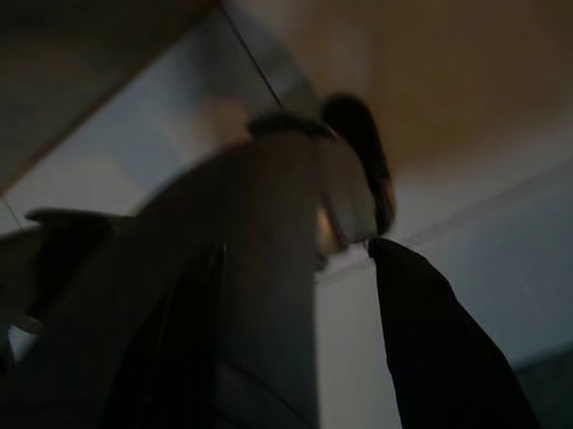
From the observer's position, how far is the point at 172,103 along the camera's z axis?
2.006 feet

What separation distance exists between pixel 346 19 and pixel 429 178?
206 millimetres

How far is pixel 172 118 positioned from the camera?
61.7 cm

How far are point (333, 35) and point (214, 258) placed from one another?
1.574 ft

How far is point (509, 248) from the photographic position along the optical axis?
0.549 metres

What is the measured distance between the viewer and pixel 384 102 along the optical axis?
53.0 centimetres

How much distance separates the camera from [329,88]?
53.4cm

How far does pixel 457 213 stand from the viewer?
0.553 metres

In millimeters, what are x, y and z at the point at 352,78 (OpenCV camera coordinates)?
(75, -157, 527)

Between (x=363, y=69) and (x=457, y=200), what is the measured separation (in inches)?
7.41

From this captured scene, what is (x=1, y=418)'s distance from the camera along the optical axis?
0.071m

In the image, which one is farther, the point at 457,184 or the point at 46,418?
the point at 457,184

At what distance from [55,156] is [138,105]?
0.142 metres

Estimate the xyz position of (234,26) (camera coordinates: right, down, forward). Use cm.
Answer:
(-6.3, -22.6, 53.9)

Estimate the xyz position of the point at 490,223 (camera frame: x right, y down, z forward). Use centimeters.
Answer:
(23.6, 0.9, 54.7)

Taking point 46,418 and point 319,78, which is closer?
point 46,418

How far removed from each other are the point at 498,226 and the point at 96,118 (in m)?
0.517

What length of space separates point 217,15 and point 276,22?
0.072 metres

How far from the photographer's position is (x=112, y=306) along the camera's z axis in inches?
3.66

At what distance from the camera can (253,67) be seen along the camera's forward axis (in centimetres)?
56.1
